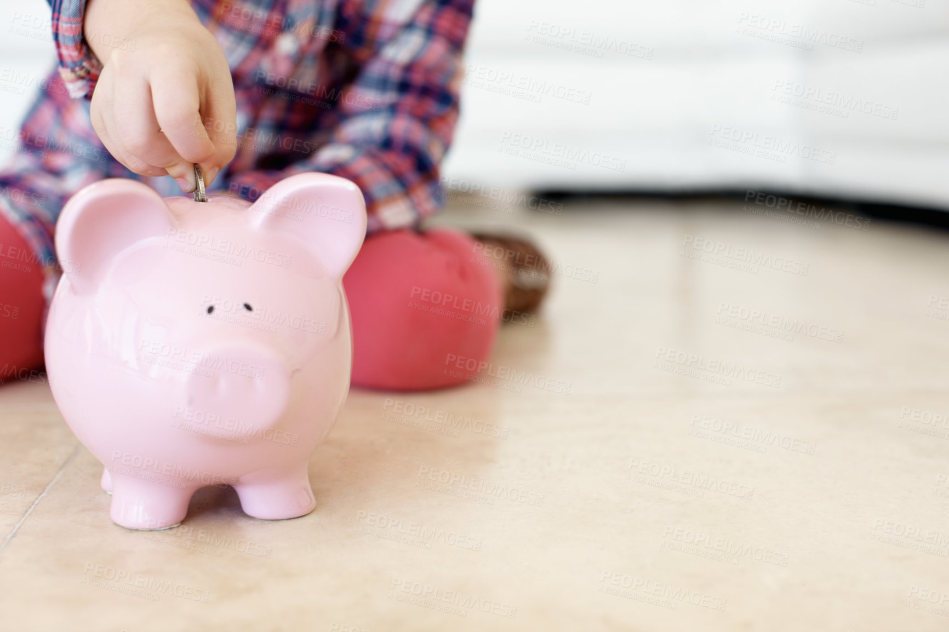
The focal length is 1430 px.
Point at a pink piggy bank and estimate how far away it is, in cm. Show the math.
Location: (205, 339)
Opposite edges: (154, 527), (242, 202)
Size in pixels = √((242 - 154)² + (527 - 202)²) = 337 px
True size ≈ 16.0 cm
Depth = focal length · true size / size in pixels = 1430 · 16.0 / 337 = 67.9 cm
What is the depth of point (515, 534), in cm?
71.6
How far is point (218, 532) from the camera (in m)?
0.710
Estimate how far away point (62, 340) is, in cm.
68.7
